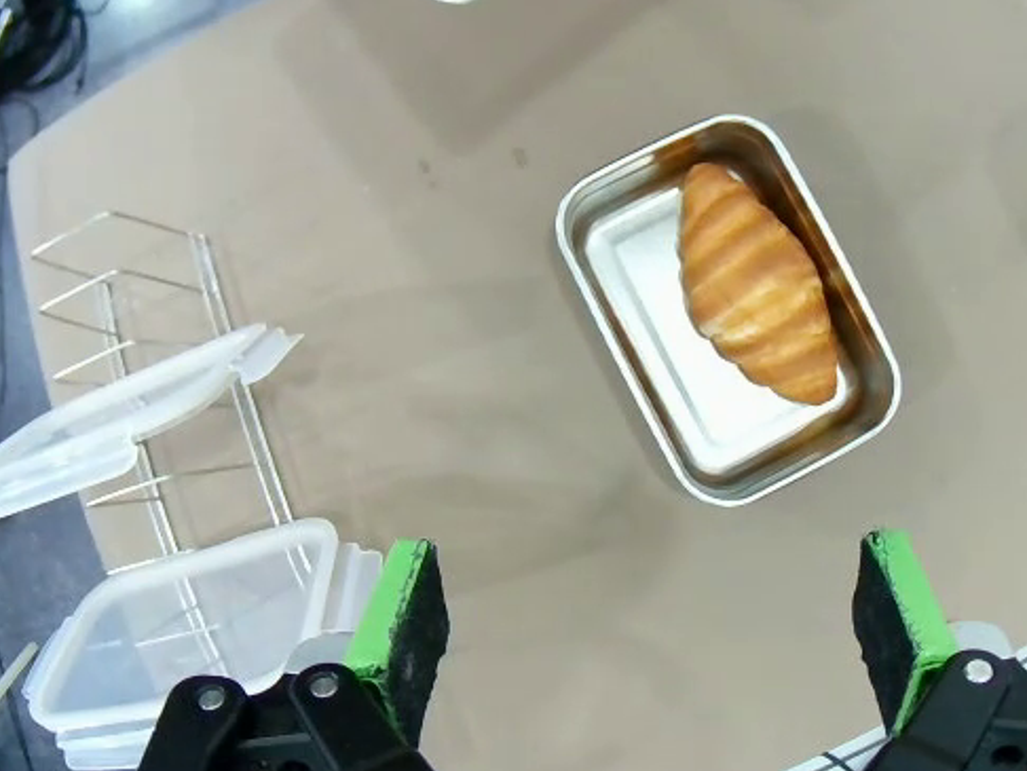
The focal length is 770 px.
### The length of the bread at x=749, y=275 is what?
12.0 cm

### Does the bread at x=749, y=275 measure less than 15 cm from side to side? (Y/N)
Y

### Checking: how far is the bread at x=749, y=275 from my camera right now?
39.0 cm

